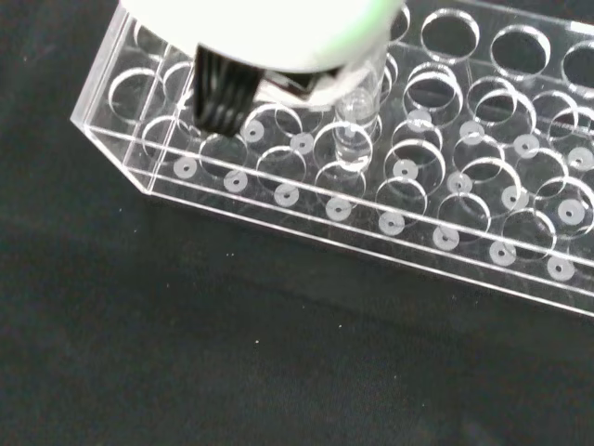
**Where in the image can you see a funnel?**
Can't see any funnel

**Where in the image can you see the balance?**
Not in the image

